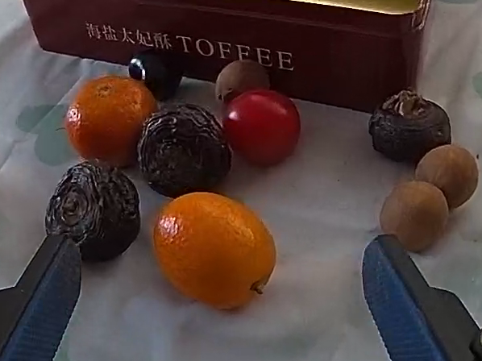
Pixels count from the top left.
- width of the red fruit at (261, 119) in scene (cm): 3.0
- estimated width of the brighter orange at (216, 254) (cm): 3.9
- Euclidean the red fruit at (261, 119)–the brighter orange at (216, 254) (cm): 6.6
